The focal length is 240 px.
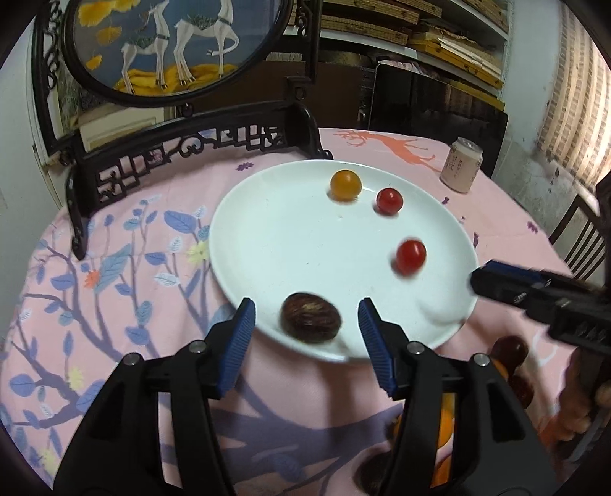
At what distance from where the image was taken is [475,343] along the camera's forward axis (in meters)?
0.160

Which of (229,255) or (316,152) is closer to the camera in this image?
(229,255)

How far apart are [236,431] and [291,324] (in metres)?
0.083

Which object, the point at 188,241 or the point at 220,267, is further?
the point at 188,241

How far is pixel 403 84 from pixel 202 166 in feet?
3.176

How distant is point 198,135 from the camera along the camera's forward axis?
0.897ft

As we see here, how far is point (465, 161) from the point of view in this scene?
0.316m

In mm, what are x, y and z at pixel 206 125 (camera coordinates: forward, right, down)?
(269, -134, -157)

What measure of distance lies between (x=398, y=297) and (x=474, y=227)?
0.203m

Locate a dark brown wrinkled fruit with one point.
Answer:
(310, 321)

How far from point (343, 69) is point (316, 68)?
28.80 inches

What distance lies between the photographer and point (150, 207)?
0.242 metres

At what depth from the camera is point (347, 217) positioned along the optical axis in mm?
259

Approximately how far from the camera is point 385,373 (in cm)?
7.2

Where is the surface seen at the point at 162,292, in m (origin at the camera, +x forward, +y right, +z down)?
(0.172, -0.124, 0.043)

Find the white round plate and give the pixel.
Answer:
[267, 237]

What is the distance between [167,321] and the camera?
0.508ft

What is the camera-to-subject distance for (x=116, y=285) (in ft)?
0.557

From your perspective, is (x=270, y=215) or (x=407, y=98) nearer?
(x=270, y=215)
